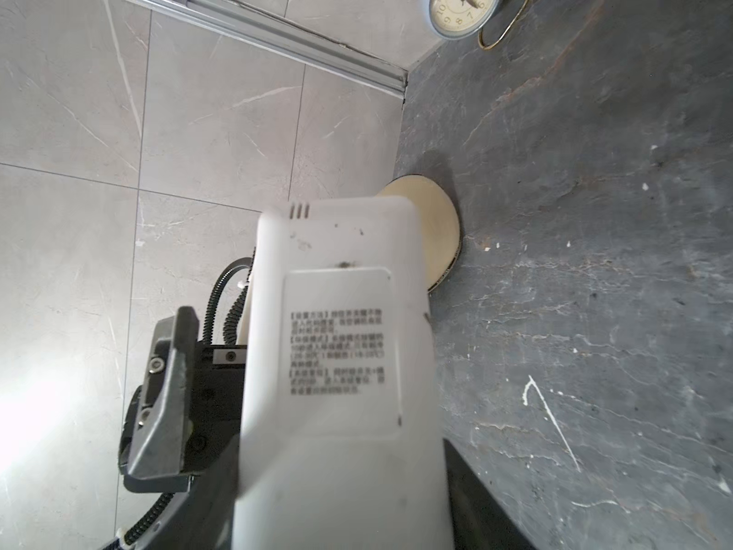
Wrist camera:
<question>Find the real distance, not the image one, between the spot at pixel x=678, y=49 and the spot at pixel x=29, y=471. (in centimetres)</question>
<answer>Approximately 95.5 cm.</answer>
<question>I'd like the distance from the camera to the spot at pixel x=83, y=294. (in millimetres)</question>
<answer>Estimated at 485 mm.</answer>
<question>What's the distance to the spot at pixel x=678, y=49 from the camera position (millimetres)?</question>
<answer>Roughly 216 mm.</answer>
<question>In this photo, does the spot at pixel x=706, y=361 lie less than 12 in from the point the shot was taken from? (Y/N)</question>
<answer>Y</answer>
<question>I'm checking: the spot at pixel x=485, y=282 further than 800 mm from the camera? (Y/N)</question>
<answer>N</answer>
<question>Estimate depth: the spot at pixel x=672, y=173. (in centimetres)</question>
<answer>About 21.1 cm.</answer>
